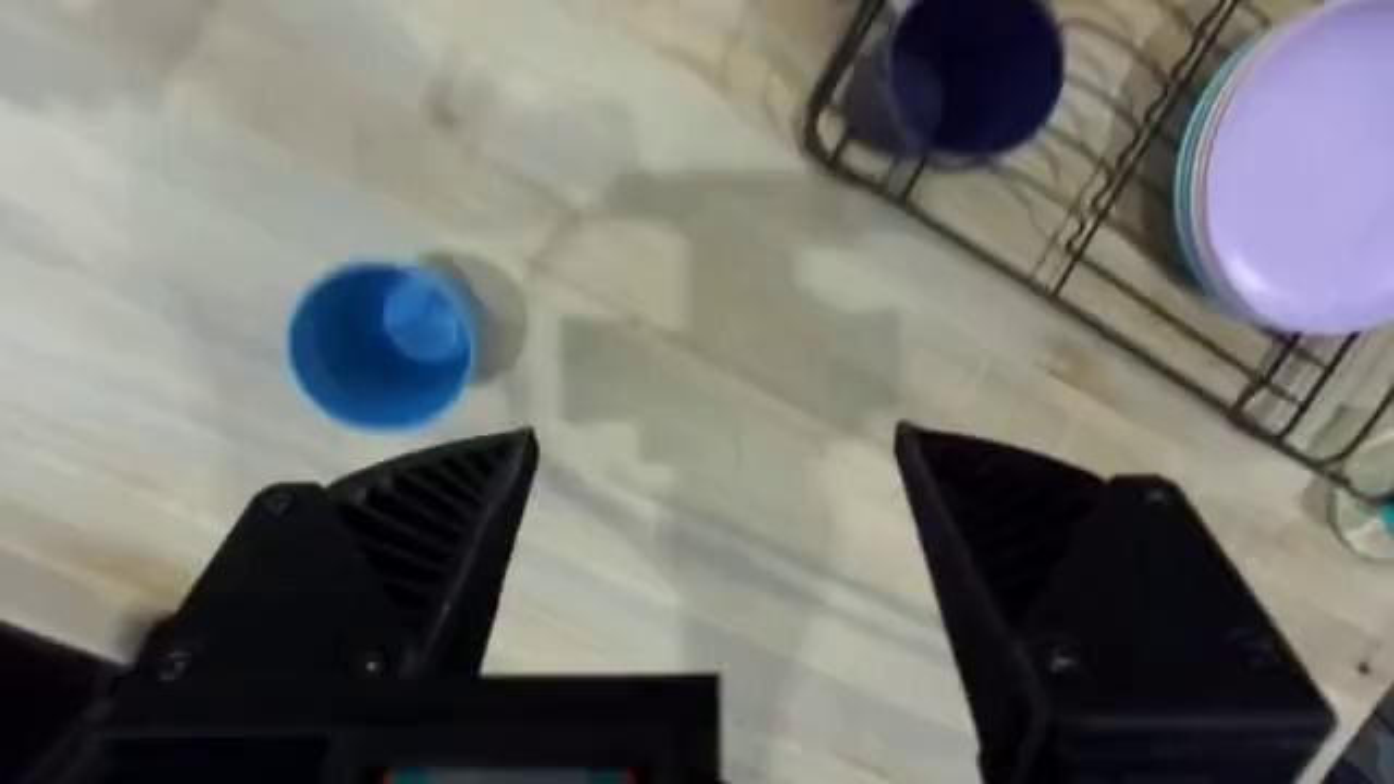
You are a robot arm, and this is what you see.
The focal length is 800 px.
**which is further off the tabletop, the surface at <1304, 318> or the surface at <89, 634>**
the surface at <1304, 318>

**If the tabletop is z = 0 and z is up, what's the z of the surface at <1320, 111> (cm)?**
4.9 cm

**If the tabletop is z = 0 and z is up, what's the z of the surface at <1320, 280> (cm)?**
5.3 cm

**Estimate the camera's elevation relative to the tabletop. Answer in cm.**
45.2 cm

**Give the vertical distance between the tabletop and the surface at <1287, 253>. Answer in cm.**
5.1 cm

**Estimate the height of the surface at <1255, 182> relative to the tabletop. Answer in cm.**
4.9 cm

